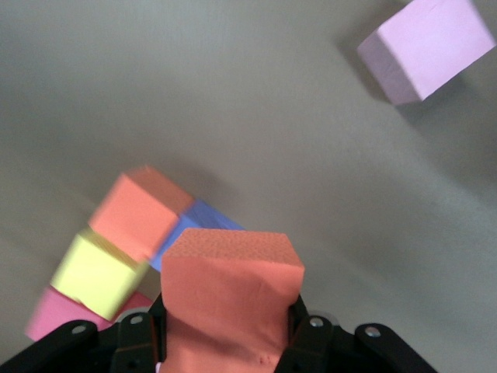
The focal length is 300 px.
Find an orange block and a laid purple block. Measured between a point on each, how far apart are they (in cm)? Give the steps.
Orange block: pixel (137, 215), depth ≈ 26.0 cm
Laid purple block: pixel (433, 38), depth ≈ 21.7 cm
Offset in the image plane ≈ 26.7 cm
Depth offset = 26.0 − 21.7 = 4.3 cm
Straight-line distance = √(offset in the image plane² + depth offset²) = √(26.7² + 4.3²) = 27.0 cm
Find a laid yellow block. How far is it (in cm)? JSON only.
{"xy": [95, 275], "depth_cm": 27.6}
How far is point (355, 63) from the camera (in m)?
0.278
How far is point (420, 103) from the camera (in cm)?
28.1
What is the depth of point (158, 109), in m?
0.299
